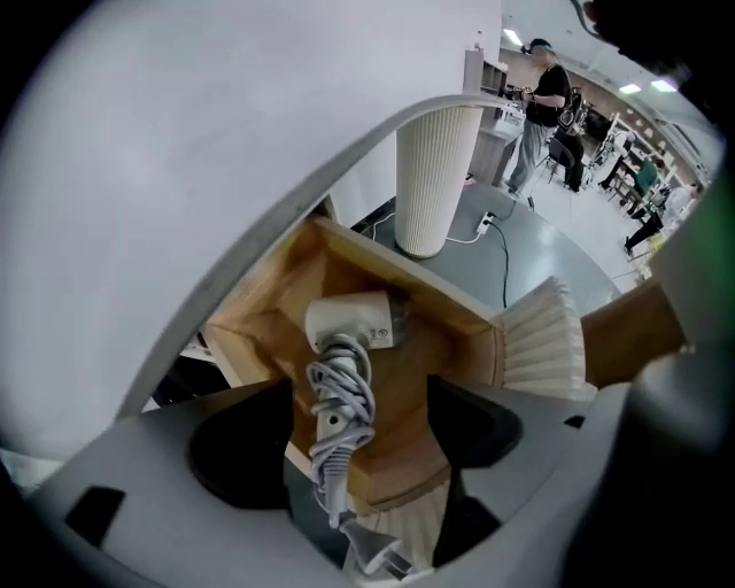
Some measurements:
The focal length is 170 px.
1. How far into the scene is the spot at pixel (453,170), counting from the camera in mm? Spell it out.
Four hundred thirty-five millimetres.
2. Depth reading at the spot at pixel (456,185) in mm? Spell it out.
Four hundred ninety-one millimetres.
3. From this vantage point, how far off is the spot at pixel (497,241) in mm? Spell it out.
Eight hundred nine millimetres.
